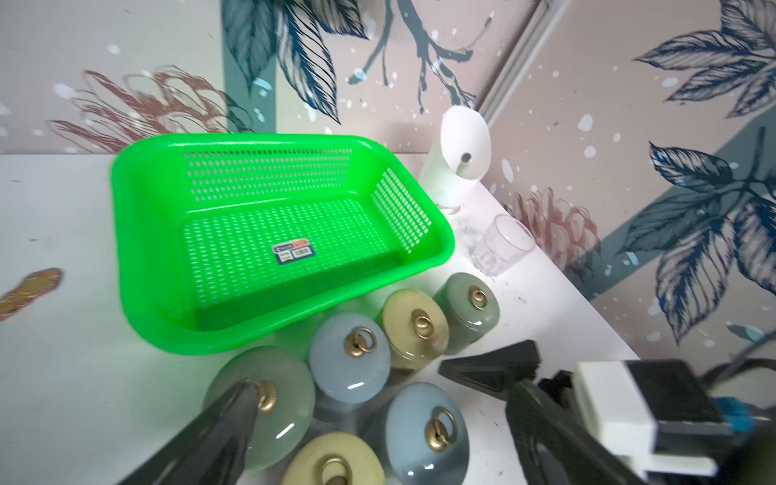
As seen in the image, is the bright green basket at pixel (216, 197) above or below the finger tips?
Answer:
Above.
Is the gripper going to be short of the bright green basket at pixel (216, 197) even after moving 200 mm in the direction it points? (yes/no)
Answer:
Yes.
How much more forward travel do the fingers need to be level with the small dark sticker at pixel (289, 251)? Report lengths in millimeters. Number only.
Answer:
285
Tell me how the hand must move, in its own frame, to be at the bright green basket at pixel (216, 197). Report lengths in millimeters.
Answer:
left 239, down 42, forward 311
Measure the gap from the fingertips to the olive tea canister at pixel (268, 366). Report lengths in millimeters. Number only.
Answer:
161
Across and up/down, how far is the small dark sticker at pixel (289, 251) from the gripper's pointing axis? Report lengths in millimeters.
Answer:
left 137, down 110
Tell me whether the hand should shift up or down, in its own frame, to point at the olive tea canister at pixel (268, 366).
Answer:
down
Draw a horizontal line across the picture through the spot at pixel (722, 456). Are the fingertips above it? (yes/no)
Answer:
Yes.
